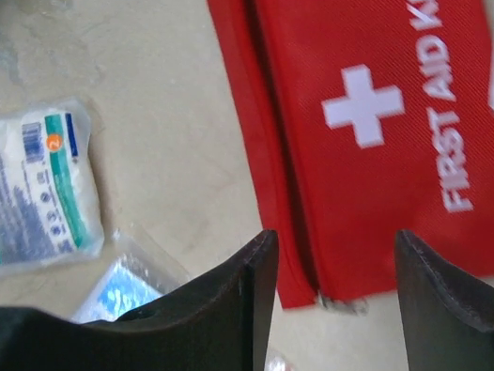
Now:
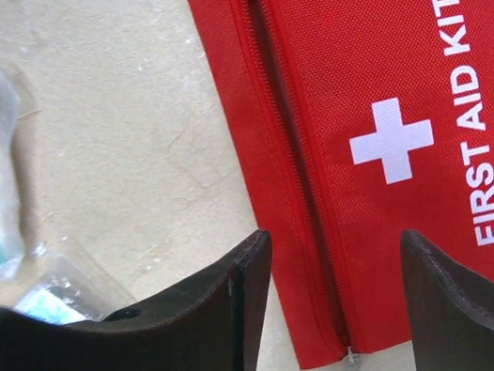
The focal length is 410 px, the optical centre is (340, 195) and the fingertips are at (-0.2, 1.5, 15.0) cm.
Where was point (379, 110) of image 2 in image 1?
[350, 77]
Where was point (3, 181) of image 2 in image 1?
[85, 183]
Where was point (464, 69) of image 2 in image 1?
[433, 41]
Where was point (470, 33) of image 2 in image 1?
[442, 8]
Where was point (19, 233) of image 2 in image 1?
[100, 222]
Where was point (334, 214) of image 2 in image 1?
[312, 180]
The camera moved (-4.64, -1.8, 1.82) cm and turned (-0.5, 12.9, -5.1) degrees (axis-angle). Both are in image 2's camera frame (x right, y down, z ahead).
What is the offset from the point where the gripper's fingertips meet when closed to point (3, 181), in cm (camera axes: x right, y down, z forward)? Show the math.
Same point in image 1: (85, 183)
Lens distortion: small
With the camera's turn undone = (85, 183) rotated by (0.5, -12.9, 5.1) degrees = (-64, 145)
Shift in x = -64 - 3 = -67 px
Pixels from centre = -64 - 340 = -404 px
Depth = (focal length * move right - pixels from centre * move ahead) / shift = (410 * (-4.64) - (-404) * 1.82) / (-67) = (-1902.4 - (-735.28)) / (-67) = -1167.12 / (-67) = 17.4 cm
Right of the camera: about -14.6 cm
Down from the camera: about -0.6 cm
Offset = (right, down, depth) - fingertips = (-14.6, -0.6, 17.4) - (-0.2, 1.5, 15.0) = (-14.4, -2.1, 2.4) cm
Between the fingers? no
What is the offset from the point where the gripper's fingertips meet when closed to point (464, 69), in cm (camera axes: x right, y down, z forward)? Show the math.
Same point in image 1: (433, 41)
Lens distortion: small
With the camera's turn undone = (433, 41) rotated by (0.5, -12.9, 5.1) degrees = (352, 46)
Shift in x = 352 - 464 = -112 px
Pixels from centre = 352 - 340 = 12 px
Depth = (focal length * move right - pixels from centre * move ahead) / shift = (410 * (-4.64) - 12 * 1.82) / (-112) = (-1902.4 - 21.84) / (-112) = -1924.24 / (-112) = 17.2 cm
Right of the camera = (x - centre x) * depth / focal length = (464 - 340) * 17.2 / 410 = 5.2 cm
Down from the camera = (y - centre y) * depth / focal length = (69 - 195) * 17.2 / 410 = -5.3 cm
Offset = (right, down, depth) - fingertips = (5.2, -5.3, 17.2) - (-0.2, 1.5, 15.0) = (5.4, -6.8, 2.2) cm
Between the fingers? no
